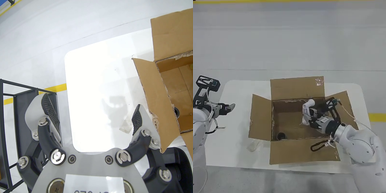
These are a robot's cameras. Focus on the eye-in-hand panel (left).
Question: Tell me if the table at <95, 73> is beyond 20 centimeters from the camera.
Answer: Yes.

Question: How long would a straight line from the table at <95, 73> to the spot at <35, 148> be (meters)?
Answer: It's about 0.453 meters.

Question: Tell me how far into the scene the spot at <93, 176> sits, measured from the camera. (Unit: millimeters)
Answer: 50 millimeters, roughly.

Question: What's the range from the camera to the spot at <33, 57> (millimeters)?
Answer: Depth: 1371 millimeters.

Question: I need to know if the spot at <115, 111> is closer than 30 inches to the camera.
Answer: Yes.

